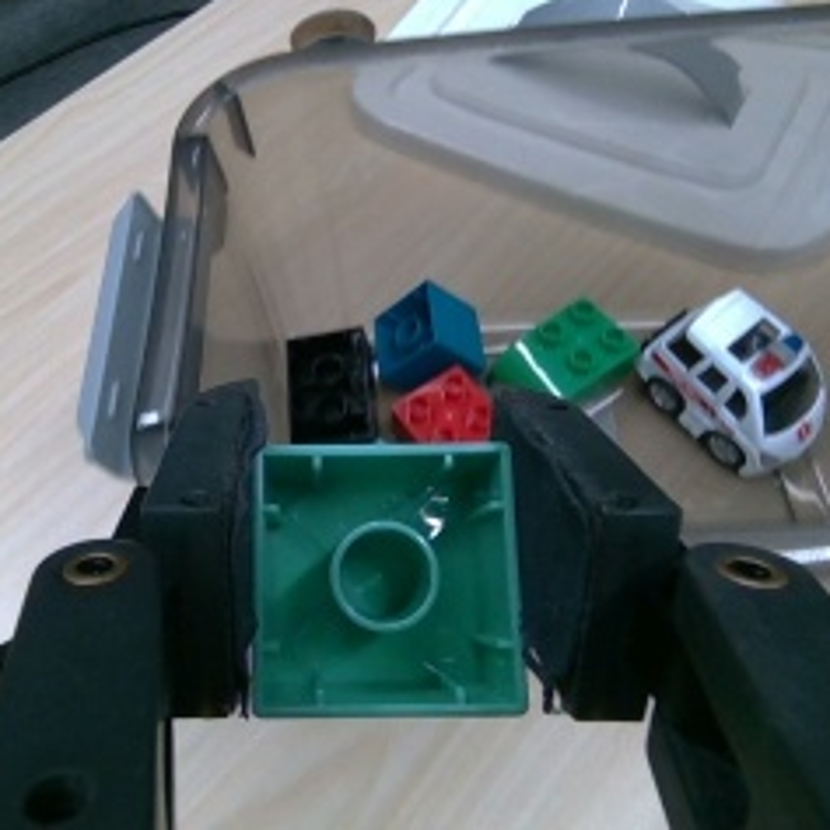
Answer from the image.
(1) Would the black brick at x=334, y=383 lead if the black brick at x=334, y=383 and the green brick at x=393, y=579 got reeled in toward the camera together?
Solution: no
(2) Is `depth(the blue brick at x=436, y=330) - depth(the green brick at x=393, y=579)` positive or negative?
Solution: positive
